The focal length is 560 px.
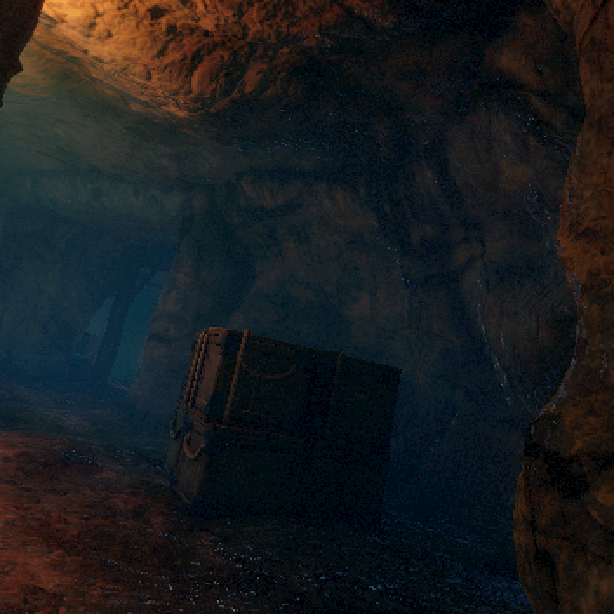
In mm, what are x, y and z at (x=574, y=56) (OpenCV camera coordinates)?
(2371, -2213, 4557)

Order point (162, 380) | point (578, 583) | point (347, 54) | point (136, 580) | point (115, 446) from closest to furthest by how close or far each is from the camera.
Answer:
point (578, 583), point (136, 580), point (347, 54), point (115, 446), point (162, 380)

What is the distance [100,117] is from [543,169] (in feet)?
25.5

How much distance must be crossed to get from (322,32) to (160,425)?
8.38 m

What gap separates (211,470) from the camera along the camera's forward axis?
550 centimetres

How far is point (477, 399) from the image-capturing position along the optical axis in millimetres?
8885

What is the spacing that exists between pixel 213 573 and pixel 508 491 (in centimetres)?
411

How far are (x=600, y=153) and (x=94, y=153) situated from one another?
11628mm

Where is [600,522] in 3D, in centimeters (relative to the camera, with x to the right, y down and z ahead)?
(107, 77, 213)

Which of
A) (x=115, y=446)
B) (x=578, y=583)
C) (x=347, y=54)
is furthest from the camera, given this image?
(x=115, y=446)

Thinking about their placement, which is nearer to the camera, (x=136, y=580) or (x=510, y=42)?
(x=136, y=580)

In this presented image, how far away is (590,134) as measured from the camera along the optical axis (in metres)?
2.87

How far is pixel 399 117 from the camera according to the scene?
7.63 meters

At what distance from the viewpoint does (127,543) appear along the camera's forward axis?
4402mm

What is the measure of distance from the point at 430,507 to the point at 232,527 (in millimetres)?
3460

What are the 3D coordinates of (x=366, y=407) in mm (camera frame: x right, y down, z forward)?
(660, 1060, 6327)

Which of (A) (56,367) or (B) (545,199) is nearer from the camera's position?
(B) (545,199)

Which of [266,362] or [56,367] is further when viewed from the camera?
[56,367]

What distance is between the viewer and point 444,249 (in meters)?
9.26

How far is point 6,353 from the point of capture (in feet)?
50.4

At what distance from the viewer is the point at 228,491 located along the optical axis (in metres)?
5.59

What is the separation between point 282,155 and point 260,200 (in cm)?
149

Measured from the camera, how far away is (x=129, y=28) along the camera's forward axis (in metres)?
5.77
